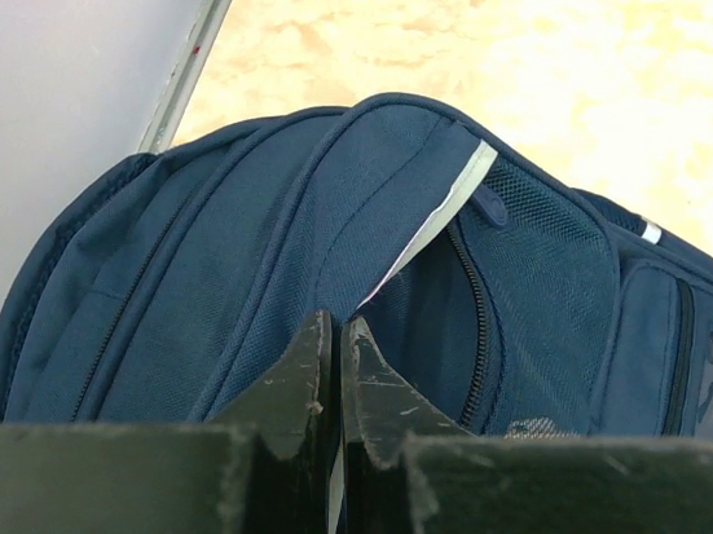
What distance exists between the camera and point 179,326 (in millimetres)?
233

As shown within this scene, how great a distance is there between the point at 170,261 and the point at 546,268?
0.552 ft

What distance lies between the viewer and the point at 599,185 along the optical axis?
47.0cm

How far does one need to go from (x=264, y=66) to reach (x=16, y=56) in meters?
0.23

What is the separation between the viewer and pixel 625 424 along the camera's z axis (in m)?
0.27

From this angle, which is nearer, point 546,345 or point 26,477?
point 26,477

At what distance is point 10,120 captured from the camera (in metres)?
0.40

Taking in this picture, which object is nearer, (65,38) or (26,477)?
(26,477)

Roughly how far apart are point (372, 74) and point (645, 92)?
9.80 inches

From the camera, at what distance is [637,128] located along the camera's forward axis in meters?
0.49

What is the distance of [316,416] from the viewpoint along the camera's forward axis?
0.08 m

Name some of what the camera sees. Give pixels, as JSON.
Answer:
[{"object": "pale trim strip", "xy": [461, 193]}]

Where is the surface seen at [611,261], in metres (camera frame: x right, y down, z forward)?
(0.119, -0.003, 0.266)

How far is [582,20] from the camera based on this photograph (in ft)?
1.80

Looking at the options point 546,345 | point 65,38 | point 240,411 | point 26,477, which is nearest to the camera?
point 26,477

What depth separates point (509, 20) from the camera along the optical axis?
1.828 ft

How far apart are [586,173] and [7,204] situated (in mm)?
464

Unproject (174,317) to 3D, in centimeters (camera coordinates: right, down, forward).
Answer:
(-7.8, 2.1, 23.6)
